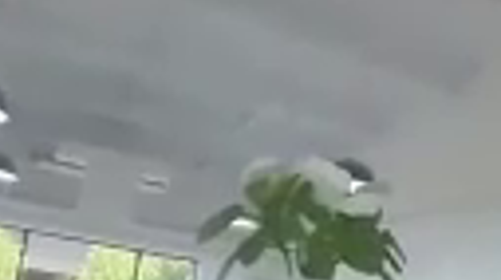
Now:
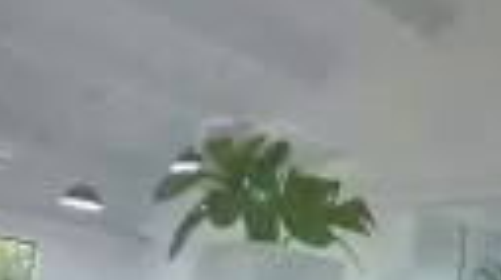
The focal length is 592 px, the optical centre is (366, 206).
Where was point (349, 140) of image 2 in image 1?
[491, 146]
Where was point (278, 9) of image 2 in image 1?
[410, 22]
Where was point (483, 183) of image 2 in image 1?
out of view
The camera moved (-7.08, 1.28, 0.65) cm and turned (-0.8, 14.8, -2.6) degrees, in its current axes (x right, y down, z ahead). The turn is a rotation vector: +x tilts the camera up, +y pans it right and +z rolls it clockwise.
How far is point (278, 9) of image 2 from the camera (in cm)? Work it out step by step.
In image 1: (410, 22)
Lens distortion: too large to triangulate
Depth by eye ≈ 456.1 cm
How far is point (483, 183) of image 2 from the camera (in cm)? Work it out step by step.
In image 1: out of view, so can't triangulate
Depth by eye ≈ 449.5 cm
